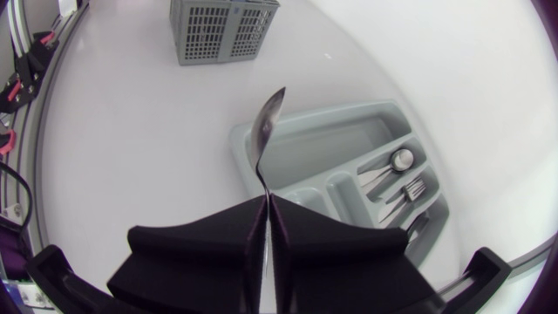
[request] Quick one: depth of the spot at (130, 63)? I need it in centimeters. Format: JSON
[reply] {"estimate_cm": 24.6}
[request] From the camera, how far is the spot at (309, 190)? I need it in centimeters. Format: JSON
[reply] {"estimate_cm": 20.6}
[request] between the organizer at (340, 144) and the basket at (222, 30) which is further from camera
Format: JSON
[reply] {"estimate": "organizer"}
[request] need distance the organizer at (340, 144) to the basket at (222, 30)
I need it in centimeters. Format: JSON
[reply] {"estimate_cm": 25.3}
